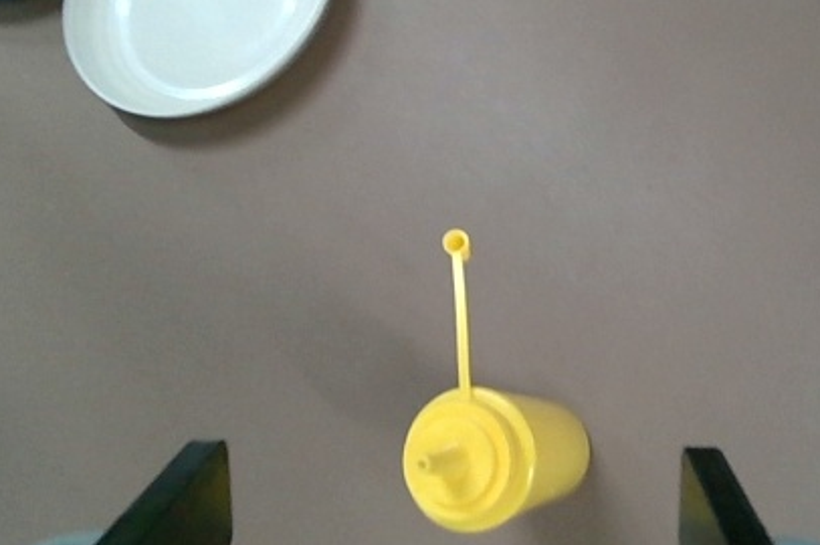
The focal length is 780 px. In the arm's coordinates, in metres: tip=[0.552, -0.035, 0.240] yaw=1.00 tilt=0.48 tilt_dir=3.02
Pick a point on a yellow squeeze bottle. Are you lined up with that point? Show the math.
Yellow squeeze bottle: pixel (489, 455)
Where the gripper would land: (597, 446)
Error right in the image ≈ -0.017 m
Error up in the image ≈ -0.001 m
Image right, in the arm's axes = (cos(yaw), sin(yaw)) = (cos(1.00), sin(1.00)) = (0.540, 0.841)
Image up, in the arm's axes = (-sin(yaw), cos(yaw)) = (-0.841, 0.540)
Move = error right × image right + error up × image up = -0.017 × (0.540, 0.841) + (-0.001) × (-0.841, 0.540) = (-0.008, -0.015) m
Goal = tip + move = (0.552, -0.035) + (-0.008, -0.015) = (0.544, -0.050) m
Distance to move = √((-0.008)² + (-0.015)²) = 0.017 m
Lined up (within 0.02 m)? 0.017 < 0.02, so yes
